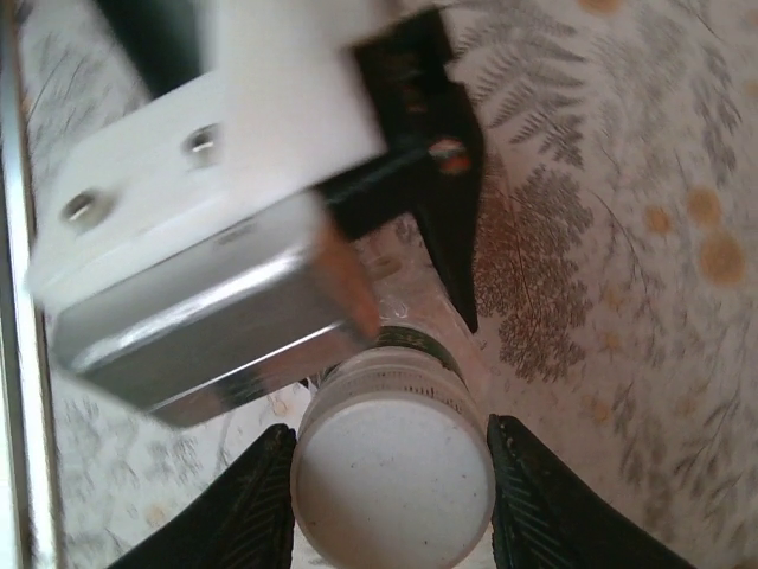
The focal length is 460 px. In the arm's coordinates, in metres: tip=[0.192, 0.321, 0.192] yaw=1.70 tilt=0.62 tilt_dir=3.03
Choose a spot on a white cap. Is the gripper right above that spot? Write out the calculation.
White cap: at (391, 486)
Where the gripper would land: (390, 443)
Error right in the picture ≈ -0.003 m
Error up in the picture ≈ -0.005 m
Picture right, in the arm's axes = (cos(yaw), sin(yaw)) = (cos(1.70), sin(1.70)) = (-0.129, 0.992)
Picture up, in the arm's axes = (-sin(yaw), cos(yaw)) = (-0.992, -0.129)
Move = error right · picture right + error up · picture up = -0.003 · (-0.129, 0.992) + (-0.005) · (-0.992, -0.129) = (0.005, -0.002) m
New position = tip + move = (0.192, 0.321) + (0.005, -0.002) = (0.197, 0.319) m
Length of the move = √(0.005² + (-0.002)²) = 0.005 m
Lined up (within 0.02 m)? 0.005 < 0.02, so yes
